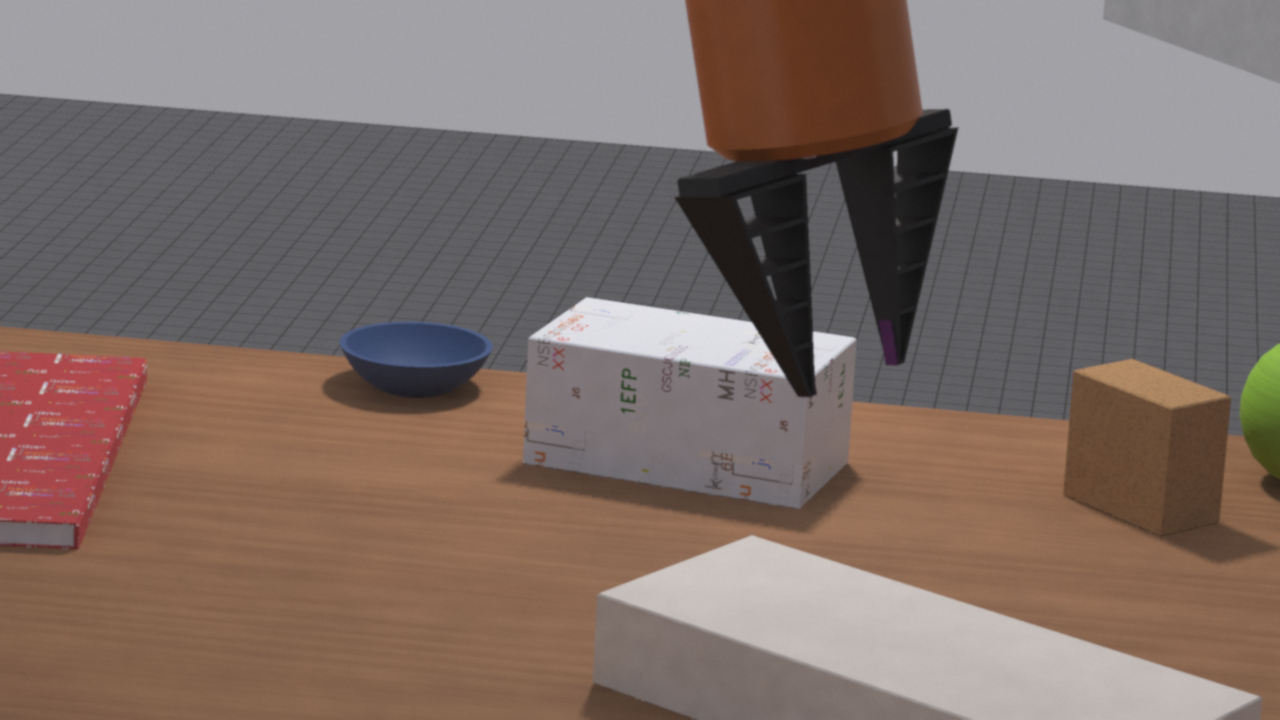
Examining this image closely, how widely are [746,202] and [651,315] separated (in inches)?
158.53

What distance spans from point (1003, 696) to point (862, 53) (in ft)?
1.303

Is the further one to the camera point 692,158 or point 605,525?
point 692,158

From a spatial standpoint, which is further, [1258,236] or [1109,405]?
[1258,236]

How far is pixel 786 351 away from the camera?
124.7 centimetres

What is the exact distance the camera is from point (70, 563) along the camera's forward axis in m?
1.748

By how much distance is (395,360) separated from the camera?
2030mm

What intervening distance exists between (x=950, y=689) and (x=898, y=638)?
0.055 m

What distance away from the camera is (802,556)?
5.524 feet

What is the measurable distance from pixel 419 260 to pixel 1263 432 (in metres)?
3.718

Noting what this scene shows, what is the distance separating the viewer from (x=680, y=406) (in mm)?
1868

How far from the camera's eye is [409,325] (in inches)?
80.21

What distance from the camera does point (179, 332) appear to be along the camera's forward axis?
5.188m

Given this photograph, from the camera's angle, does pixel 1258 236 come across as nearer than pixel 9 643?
No

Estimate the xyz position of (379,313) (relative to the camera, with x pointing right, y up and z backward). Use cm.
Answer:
(-34.6, 6.2, -531.2)

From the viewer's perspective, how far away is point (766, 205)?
1250mm

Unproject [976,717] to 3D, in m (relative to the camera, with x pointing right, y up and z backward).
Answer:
(0.128, -0.136, -1.522)
